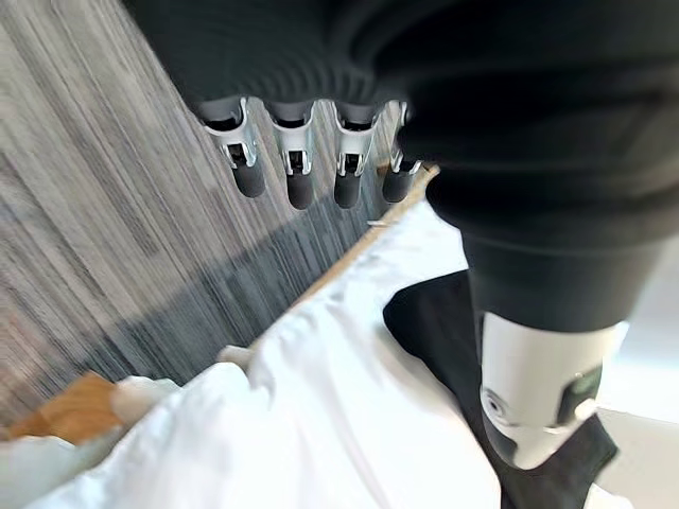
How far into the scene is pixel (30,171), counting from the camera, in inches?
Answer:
Looks like 19.0 inches.
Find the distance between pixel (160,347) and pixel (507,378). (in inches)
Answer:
I get 27.3 inches.
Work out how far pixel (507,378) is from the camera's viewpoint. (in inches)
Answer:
That's 3.1 inches.
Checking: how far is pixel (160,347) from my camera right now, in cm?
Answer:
That's 63.6 centimetres.
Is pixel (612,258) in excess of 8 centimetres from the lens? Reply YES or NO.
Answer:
NO.
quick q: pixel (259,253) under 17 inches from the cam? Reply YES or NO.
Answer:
NO.
